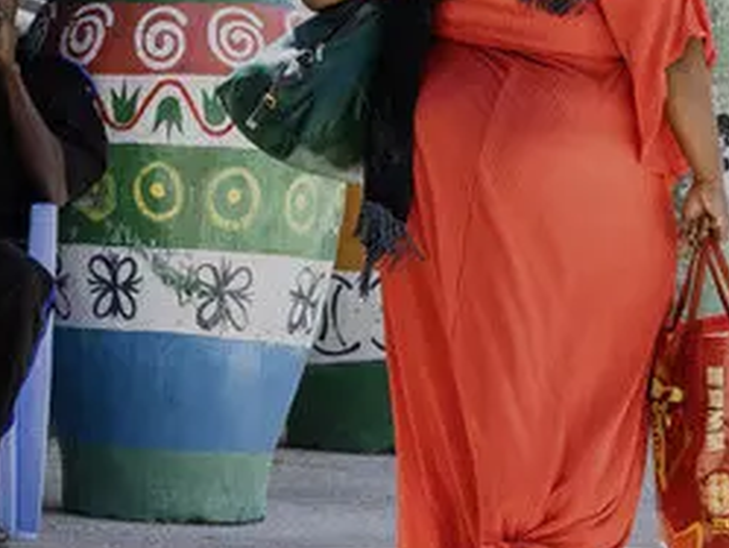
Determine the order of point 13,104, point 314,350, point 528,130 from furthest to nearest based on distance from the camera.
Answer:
point 314,350, point 13,104, point 528,130

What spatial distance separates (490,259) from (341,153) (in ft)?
1.45

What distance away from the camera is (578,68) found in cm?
979

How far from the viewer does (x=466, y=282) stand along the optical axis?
9.77 m

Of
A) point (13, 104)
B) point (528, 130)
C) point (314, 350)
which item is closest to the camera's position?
point (528, 130)

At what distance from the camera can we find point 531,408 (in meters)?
9.74

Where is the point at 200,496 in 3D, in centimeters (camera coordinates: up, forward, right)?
(-45, 1257, -33)

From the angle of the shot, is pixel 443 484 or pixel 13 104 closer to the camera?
pixel 443 484

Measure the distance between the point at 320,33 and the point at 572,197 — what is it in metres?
0.60

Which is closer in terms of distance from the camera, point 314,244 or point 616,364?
point 616,364

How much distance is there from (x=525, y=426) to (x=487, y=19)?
0.64 m

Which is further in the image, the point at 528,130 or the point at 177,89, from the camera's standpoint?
the point at 177,89

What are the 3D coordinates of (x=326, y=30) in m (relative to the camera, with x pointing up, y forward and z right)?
(0.39, 10.06, -0.06)

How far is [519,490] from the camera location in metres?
9.68

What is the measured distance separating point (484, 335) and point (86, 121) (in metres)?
2.58

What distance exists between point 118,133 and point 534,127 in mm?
2811

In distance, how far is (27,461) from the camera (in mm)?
12100

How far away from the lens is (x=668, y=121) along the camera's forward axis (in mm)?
9867

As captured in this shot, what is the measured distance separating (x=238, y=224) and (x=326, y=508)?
99 centimetres

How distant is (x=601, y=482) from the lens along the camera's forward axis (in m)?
9.77

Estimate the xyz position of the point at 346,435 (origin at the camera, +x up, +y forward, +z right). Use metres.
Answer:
(-0.37, 14.58, -0.04)

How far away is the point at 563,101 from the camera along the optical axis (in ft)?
31.9

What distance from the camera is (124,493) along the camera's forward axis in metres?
12.6
